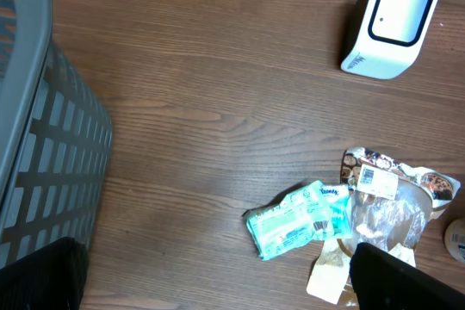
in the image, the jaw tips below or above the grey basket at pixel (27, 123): below
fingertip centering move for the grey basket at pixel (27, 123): 10.6cm to the left and 2.0cm up
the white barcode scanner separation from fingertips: 42.5cm
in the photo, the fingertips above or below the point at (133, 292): above
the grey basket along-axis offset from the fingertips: 7.6cm
